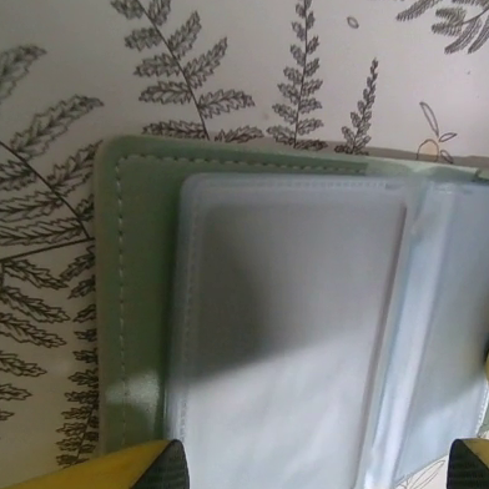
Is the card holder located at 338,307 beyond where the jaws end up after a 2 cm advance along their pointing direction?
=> Yes
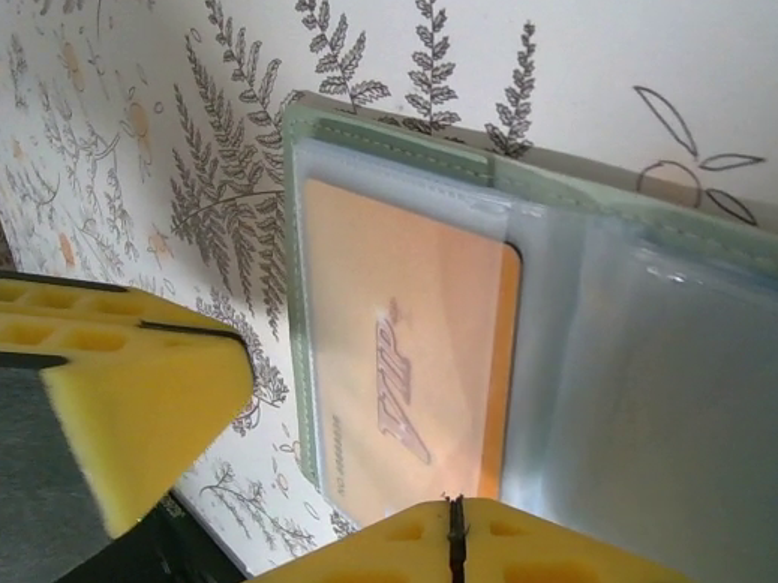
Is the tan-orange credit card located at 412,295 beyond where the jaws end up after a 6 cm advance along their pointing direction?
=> No
